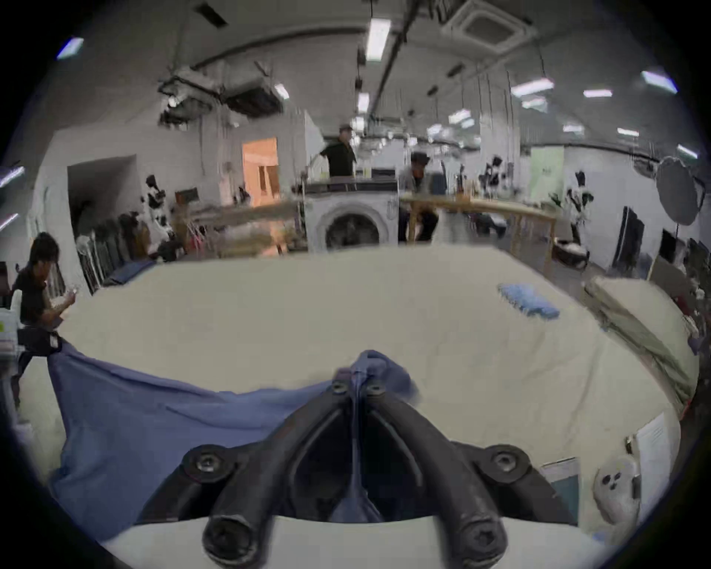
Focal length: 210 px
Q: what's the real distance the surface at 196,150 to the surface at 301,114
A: Somewhere around 10.4 feet.
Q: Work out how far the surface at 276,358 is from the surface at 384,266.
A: About 1.5 feet.
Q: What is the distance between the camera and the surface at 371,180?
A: Maybe 3.8 feet.
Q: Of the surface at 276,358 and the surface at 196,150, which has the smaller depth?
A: Looks like the surface at 276,358.
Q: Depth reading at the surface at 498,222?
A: Close to 11.0 feet.
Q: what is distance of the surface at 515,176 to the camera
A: 14.6 feet or so.
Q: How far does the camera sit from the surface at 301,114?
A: Its depth is about 15.1 feet.
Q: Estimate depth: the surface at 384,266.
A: Looks like 2.2 feet.
